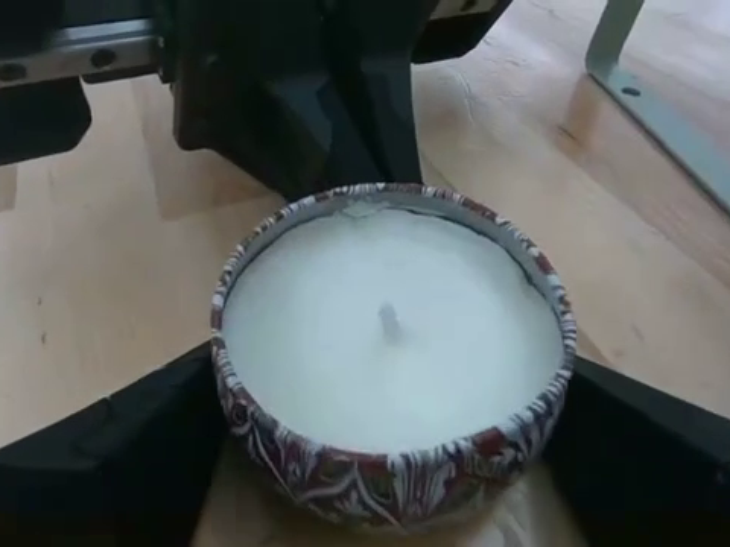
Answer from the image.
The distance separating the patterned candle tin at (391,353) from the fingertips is 22mm.
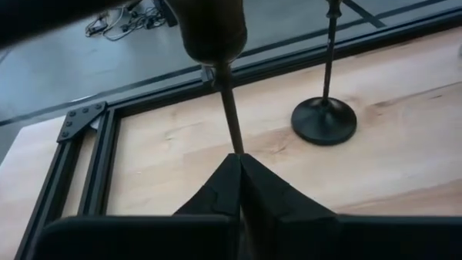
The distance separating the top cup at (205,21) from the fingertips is 62mm.
